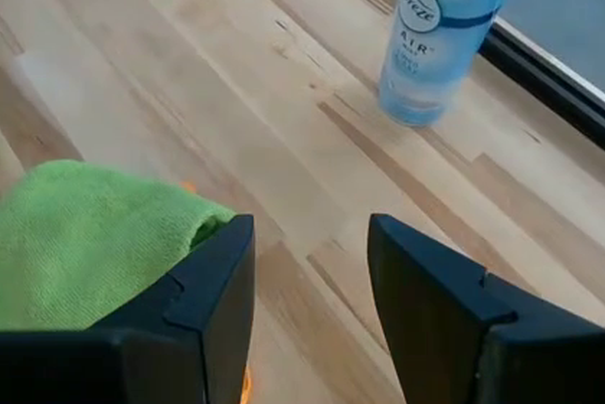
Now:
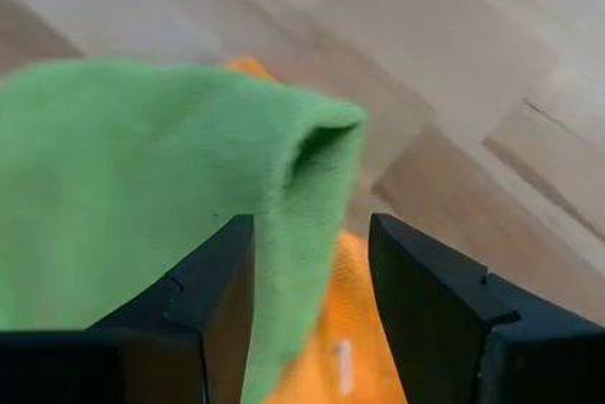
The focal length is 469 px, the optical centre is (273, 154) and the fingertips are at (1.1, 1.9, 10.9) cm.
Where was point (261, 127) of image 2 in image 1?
[190, 212]
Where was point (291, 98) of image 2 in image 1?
[204, 202]
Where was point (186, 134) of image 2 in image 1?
[146, 212]
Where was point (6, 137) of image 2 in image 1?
[34, 196]
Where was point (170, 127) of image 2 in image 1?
[140, 208]
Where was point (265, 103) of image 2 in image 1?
[195, 202]
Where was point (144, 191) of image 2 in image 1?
[115, 240]
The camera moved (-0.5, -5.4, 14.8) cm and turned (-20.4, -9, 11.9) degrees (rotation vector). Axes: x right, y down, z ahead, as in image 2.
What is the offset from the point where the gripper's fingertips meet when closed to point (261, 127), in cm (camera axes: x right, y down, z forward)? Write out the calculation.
Match in image 1: (190, 212)
Lens distortion: small
Without the rotation = (190, 212) rotated by (20.4, 9, -11.9) degrees = (260, 52)
Parallax in y = 52 - 127 = -75 px
Pixels from centre = 52 - 154 = -102 px
Depth = (focal length * move down - pixels from centre * move ahead) / parallax = (469 * (-5.4) - (-102) * 14.8) / (-75) = (-2532.6 - (-1509.6)) / (-75) = -1023 / (-75) = 13.6 cm
Right of the camera = (x - centre x) * depth / focal length = (261 - 273) * 13.6 / 469 = -0.3 cm
Down from the camera = (y - centre y) * depth / focal length = (127 - 154) * 13.6 / 469 = -0.8 cm
From the fingertips = (right, down, depth) - fingertips = (-0.3, -0.8, 13.6) - (1.1, 1.9, 10.9) = (-1.4, -2.7, 2.7) cm
Between the fingers? no
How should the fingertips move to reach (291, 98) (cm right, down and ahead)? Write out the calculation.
Match in image 1: (204, 202)
Lens distortion: small
Without the rotation = (204, 202) rotated by (20.4, 9, -11.9) degrees = (271, 39)
Parallax in y = 39 - 98 = -59 px
Pixels from centre = 39 - 154 = -115 px
Depth = (focal length * move down - pixels from centre * move ahead) / parallax = (469 * (-5.4) - (-115) * 14.8) / (-59) = (-2532.6 - (-1702)) / (-59) = -830.6 / (-59) = 14.1 cm
Right of the camera = (x - centre x) * depth / focal length = (291 - 273) * 14.1 / 469 = 0.5 cm
Down from the camera = (y - centre y) * depth / focal length = (98 - 154) * 14.1 / 469 = -1.7 cm
From the fingertips = (right, down, depth) - fingertips = (0.5, -1.7, 14.1) - (1.1, 1.9, 10.9) = (-0.6, -3.6, 3.2) cm
Between the fingers? no
